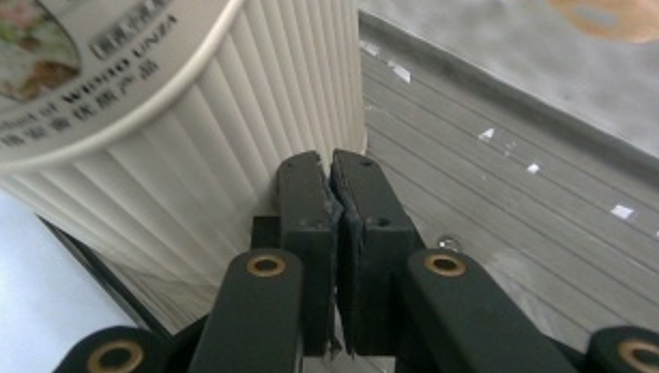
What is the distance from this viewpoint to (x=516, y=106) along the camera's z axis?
0.626 feet

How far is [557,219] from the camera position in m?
0.170

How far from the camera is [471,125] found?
189mm

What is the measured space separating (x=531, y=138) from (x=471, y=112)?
0.024 m

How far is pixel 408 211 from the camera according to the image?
6.86 inches

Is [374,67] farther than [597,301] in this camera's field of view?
Yes

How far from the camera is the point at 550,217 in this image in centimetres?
17.1

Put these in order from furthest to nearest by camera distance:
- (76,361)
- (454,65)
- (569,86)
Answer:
(454,65), (569,86), (76,361)

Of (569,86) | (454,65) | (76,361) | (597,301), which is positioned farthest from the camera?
(454,65)

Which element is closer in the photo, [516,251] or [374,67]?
[516,251]

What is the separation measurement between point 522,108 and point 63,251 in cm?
19.0

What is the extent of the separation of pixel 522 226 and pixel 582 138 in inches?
1.73

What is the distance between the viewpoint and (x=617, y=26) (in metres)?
0.149

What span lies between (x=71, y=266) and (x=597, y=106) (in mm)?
206

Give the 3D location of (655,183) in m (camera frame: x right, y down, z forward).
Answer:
(0.113, -0.001, 0.173)

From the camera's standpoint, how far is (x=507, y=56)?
187 mm

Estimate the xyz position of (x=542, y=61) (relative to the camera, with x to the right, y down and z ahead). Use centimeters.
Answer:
(7.8, -4.7, 17.8)

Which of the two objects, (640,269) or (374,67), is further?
(374,67)

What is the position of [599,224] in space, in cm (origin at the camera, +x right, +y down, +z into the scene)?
(9.2, 1.2, 16.9)

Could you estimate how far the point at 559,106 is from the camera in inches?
7.37

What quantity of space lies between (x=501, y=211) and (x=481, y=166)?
19mm

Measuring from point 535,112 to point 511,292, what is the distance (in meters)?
0.073

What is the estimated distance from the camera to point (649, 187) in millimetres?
173
